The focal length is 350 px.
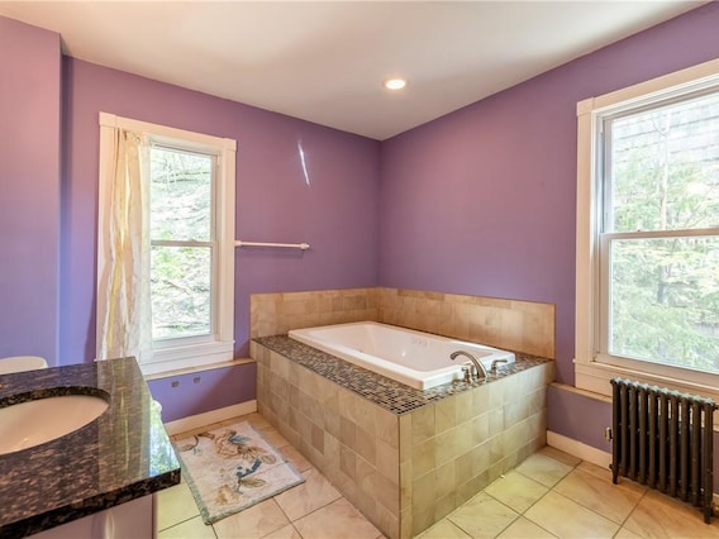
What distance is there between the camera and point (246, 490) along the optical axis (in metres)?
1.87

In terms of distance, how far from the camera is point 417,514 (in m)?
1.61

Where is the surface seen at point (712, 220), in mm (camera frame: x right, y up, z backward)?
(1761, 245, -1857)

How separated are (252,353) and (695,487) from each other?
2714mm

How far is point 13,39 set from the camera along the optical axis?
181cm

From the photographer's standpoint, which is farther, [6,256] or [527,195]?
[527,195]

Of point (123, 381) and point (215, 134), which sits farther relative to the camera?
point (215, 134)

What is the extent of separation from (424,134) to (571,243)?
160cm

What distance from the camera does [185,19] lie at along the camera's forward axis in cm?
183

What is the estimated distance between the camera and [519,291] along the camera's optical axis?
2.57m

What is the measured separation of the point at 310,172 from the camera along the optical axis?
3209mm

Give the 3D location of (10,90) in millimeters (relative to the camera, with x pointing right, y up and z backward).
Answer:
(-1864, 958, -1812)

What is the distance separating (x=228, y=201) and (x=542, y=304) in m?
2.40

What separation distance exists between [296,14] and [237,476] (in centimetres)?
252

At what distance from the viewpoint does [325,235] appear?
3344 millimetres

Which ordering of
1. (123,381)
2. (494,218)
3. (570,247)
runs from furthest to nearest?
(494,218)
(570,247)
(123,381)

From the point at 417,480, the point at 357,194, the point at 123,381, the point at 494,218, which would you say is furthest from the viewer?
the point at 357,194

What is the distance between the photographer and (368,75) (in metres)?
2.40

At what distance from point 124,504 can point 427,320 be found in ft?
8.98

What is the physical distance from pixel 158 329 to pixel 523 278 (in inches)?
104

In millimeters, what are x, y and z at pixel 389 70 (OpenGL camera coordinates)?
(191, 1312, -2342)

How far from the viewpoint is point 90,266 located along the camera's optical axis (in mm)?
2210

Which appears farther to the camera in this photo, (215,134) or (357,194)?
(357,194)
